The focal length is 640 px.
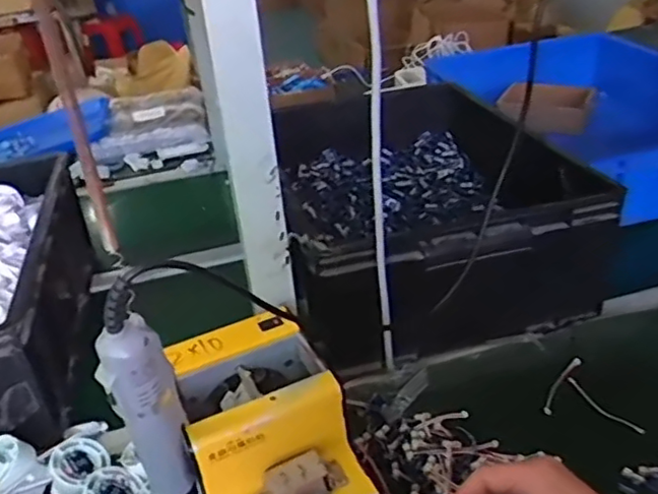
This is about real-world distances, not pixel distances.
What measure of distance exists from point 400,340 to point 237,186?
0.267 m

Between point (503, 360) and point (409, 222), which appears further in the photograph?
point (409, 222)

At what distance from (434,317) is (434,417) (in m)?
0.108

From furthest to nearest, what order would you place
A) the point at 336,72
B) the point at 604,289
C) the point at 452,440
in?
the point at 336,72, the point at 604,289, the point at 452,440

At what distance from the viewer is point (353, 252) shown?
64.1 centimetres

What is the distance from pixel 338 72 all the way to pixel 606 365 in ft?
3.799

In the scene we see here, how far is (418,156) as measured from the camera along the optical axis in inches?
44.07

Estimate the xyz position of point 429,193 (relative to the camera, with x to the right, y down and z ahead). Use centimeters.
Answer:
(16.2, -8.7, 104.2)

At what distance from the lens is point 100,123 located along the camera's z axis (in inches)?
58.69

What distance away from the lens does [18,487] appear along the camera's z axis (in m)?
0.595

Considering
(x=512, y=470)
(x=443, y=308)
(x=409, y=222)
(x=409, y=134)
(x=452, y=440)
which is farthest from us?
(x=409, y=134)

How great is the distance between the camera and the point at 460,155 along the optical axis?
1.080m

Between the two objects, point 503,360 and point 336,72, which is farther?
point 336,72

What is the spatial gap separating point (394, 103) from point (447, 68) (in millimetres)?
652

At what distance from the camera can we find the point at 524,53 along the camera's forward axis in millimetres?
1565

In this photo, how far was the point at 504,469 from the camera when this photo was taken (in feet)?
1.527

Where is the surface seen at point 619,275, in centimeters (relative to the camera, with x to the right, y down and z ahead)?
(36.9, 3.7, 81.4)

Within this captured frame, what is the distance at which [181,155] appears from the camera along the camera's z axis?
4.644 ft

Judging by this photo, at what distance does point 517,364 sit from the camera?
710 mm

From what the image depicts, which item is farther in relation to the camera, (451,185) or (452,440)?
(451,185)

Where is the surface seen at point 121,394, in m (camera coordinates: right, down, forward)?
(-0.132, 0.094, 0.408)

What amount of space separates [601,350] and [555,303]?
72 millimetres

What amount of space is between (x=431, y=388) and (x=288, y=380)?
0.169 m
